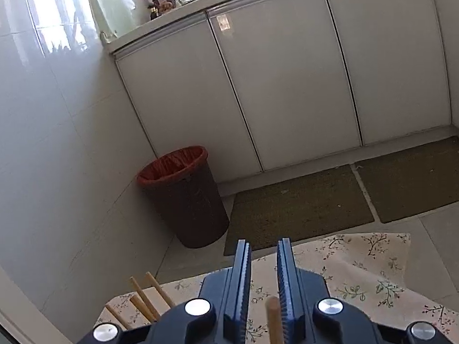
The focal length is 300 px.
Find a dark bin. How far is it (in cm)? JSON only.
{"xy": [178, 183], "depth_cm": 90.1}
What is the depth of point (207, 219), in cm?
101.0
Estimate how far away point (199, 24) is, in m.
0.92
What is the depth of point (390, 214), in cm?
86.8
